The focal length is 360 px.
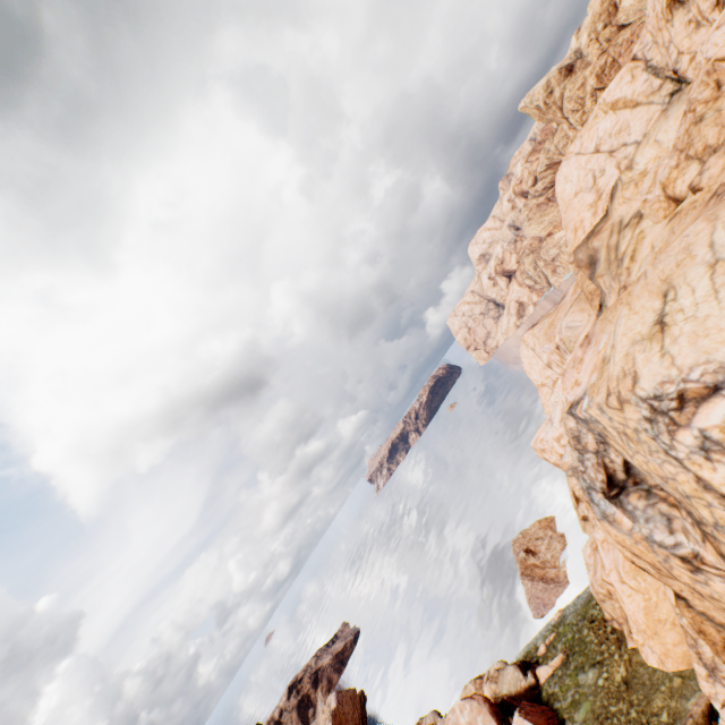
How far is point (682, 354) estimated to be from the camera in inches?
399

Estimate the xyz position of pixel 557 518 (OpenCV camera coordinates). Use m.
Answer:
(27.85, 22.20, 51.66)

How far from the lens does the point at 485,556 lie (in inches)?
2495

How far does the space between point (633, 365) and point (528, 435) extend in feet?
242

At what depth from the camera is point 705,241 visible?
10586mm

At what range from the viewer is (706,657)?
1845 cm

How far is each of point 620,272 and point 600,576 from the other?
936 inches

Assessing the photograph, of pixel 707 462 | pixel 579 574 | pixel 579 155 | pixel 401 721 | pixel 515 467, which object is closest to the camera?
pixel 707 462

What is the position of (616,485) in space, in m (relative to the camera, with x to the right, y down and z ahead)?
(10.51, 5.08, 14.98)

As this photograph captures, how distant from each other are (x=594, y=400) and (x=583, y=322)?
19947 mm

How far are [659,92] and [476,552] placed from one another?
225 ft

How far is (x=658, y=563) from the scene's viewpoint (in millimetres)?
15797

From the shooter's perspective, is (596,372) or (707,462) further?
(596,372)

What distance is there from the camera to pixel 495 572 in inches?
2264

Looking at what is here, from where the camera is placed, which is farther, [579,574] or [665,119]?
[579,574]

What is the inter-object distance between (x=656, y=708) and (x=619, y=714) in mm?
3256

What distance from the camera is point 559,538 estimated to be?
48188 millimetres

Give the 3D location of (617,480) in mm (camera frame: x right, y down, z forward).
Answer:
(10515, 4873, 14922)

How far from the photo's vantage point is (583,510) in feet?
147

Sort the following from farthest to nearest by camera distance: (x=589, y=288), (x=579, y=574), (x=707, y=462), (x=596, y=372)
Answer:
(x=579, y=574) → (x=589, y=288) → (x=596, y=372) → (x=707, y=462)

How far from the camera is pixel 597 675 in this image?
28469 mm

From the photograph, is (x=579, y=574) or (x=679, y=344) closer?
(x=679, y=344)

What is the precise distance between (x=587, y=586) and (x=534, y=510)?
19074mm
